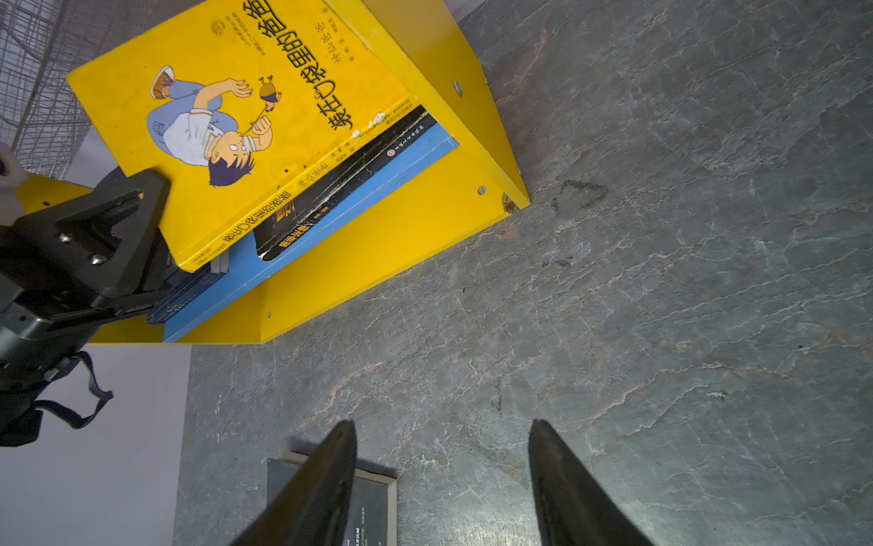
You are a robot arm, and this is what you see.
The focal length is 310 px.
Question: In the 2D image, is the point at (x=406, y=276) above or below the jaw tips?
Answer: above

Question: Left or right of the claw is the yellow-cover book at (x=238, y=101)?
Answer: left

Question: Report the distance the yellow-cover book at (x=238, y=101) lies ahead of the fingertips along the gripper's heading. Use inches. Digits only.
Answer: 7.3

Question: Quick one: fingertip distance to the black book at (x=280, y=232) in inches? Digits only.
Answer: 9.7

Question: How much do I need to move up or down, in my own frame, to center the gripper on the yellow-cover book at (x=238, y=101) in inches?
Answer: up by 3.4

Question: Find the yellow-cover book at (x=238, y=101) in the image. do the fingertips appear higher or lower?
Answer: lower

